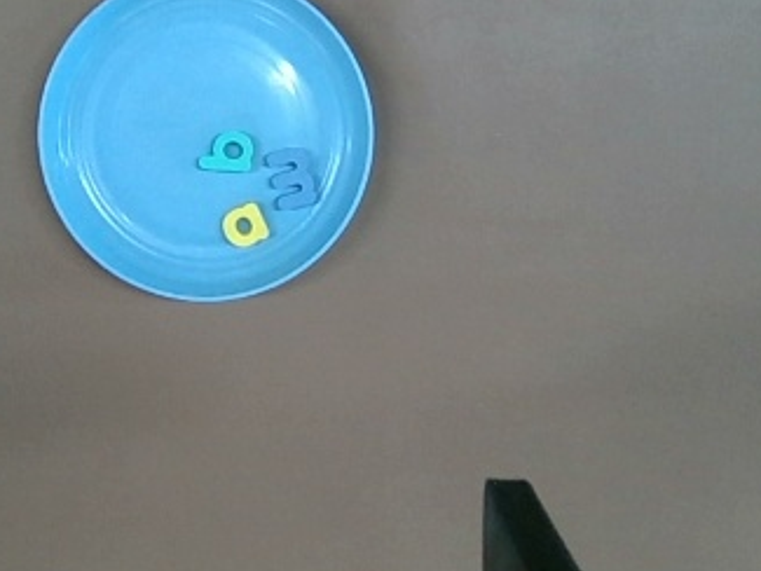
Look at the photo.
### How far is the blue plate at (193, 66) displaced vertically from the end effector's aim, in the end effector frame? (Unit: cm)
8.3 up

### Looking down the gripper's axis, how far ahead of the tips is the blue plate? (Unit: cm)
39.7

### How big is the sideways gap from the hand to the blue plate, and which way? (Unit: cm)
4.1 left

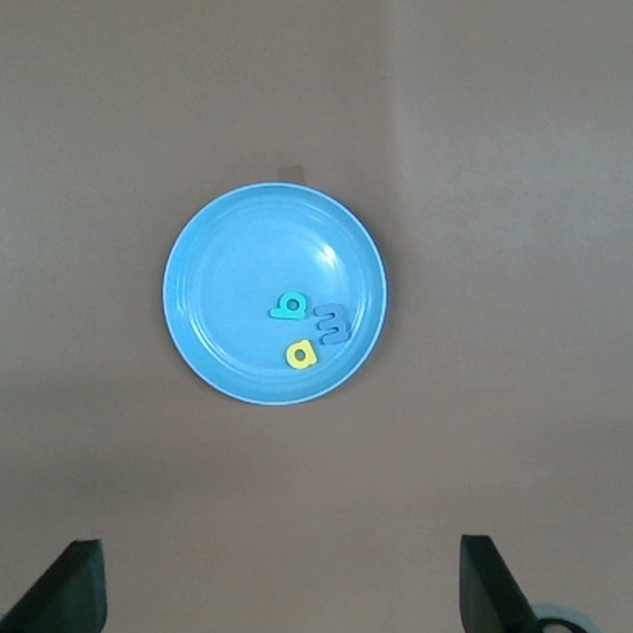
### How far is the blue plate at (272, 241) displaced vertically from the end effector's aim, in the end effector frame? (Unit: cm)
10.1 up

### Looking down the gripper's axis, how far ahead of the tips is the blue plate? (Unit: cm)
39.6

### How big is the sideways gap from the hand to the blue plate, and which way? (Unit: cm)
3.7 left

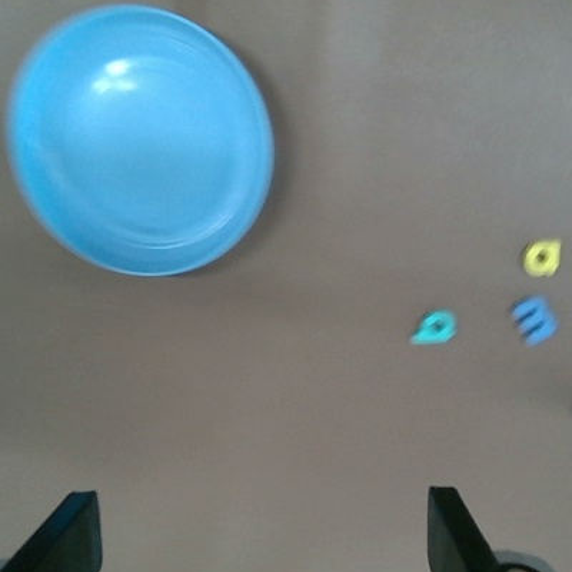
### How far is the blue plate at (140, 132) displaced vertically from the end effector's aim, in the end effector frame? (Unit: cm)
16.1 up

### Looking down the gripper's axis, how far ahead of the tips is the blue plate? (Unit: cm)
28.2

### How big is the sideways gap from the hand to the blue plate, and which way? (Unit: cm)
11.6 left

